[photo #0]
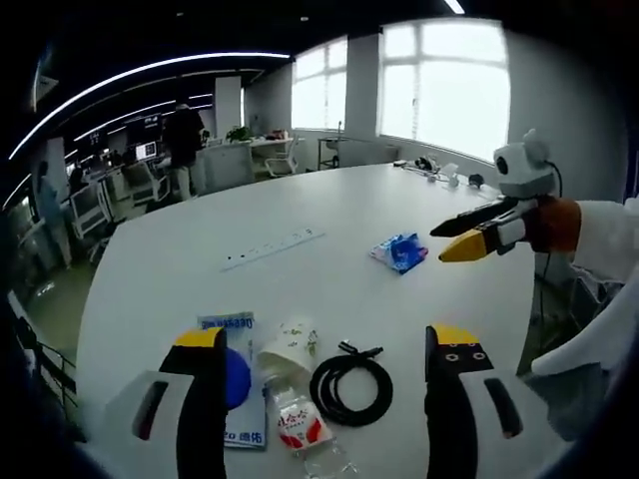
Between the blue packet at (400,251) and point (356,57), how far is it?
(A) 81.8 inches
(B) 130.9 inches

B

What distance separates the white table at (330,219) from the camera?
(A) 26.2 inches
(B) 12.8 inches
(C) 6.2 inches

A

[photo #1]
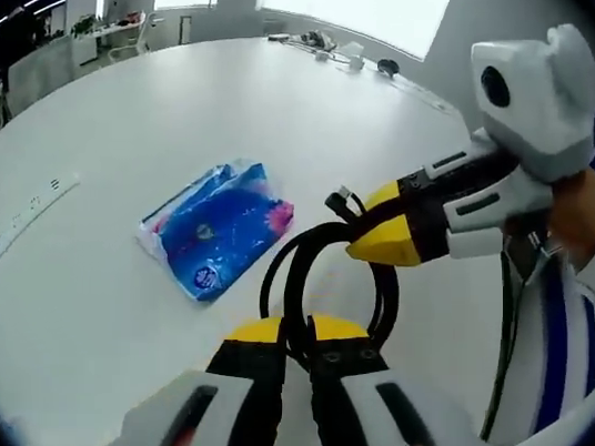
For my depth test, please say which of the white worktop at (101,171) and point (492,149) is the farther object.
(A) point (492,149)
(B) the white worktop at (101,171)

B

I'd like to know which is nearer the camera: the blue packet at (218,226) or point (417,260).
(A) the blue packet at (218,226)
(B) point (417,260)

B

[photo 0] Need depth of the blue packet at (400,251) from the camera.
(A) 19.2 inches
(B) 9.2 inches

A

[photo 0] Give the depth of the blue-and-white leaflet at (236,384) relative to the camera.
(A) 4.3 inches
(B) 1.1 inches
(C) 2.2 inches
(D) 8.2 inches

D

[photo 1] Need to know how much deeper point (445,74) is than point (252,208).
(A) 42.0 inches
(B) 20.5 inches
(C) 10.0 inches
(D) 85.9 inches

A

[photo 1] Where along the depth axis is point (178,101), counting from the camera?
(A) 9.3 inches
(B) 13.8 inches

B

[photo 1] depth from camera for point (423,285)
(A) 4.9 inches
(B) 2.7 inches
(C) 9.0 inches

C

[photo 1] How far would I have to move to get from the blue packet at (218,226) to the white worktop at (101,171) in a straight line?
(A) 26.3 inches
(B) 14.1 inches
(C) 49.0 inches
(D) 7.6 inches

D

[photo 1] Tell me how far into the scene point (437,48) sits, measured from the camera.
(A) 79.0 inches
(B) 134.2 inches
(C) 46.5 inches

C

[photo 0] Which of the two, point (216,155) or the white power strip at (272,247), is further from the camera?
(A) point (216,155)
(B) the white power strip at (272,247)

A

